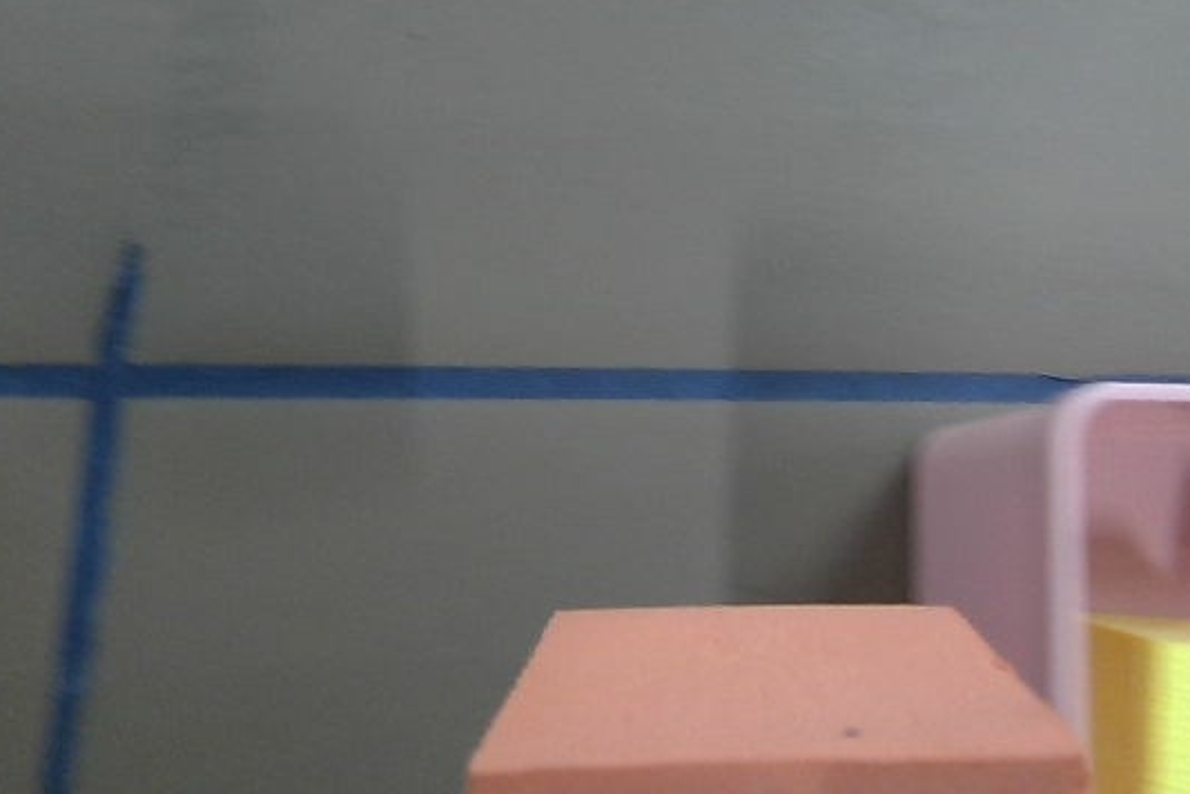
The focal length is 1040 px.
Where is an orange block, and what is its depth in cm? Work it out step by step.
Pixel: (774, 719)
Endpoints: (506, 699), (1039, 699)
Span in the image = 1039 - 506 = 533 px
Physical span ≈ 6.3 cm
Distance from the camera = focal length × physical span / span in the image = 1040 × 6.3 / 533 = 12.3 cm
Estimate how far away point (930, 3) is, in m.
0.369
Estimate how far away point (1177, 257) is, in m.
0.371
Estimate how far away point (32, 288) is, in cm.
29.2
